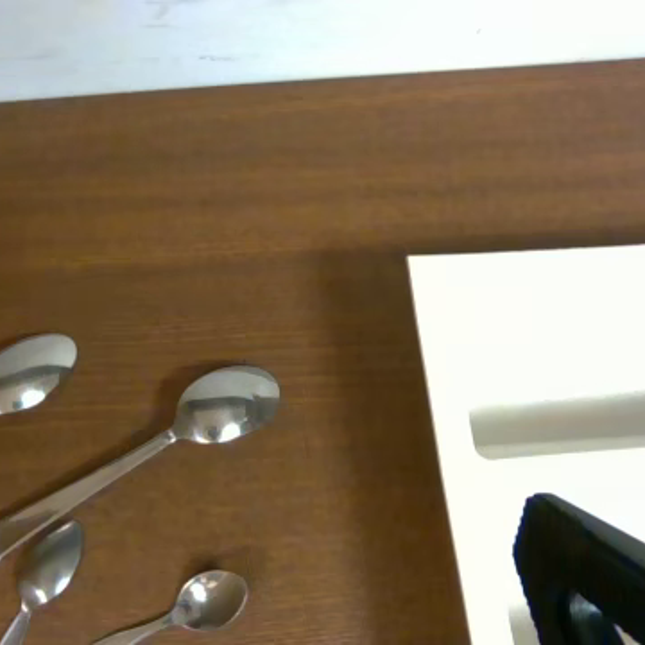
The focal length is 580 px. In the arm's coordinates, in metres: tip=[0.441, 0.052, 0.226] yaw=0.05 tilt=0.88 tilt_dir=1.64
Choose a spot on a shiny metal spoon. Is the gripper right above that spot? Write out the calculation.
Shiny metal spoon: pixel (56, 556)
Spot straight below the gripper: (255, 567)
Error right in the picture ≈ -0.106 m
Error up in the picture ≈ 0.005 m
Picture right, in the arm's axes = (cos(yaw), sin(yaw)) = (cos(0.05), sin(0.05)) = (0.999, 0.050)
Picture up, in the arm's axes = (-sin(yaw), cos(yaw)) = (-0.050, 0.999)
Move = error right × picture right + error up × picture up = -0.106 × (0.999, 0.050) + 0.005 × (-0.050, 0.999) = (-0.106, 0.000) m
New position = tip + move = (0.441, 0.052) + (-0.106, 0.000) = (0.335, 0.052) m
Distance to move = √((-0.106)² + 0.000²) = 0.106 m
Lined up (within 0.02 m)? 0.106 ≥ 0.02, so no
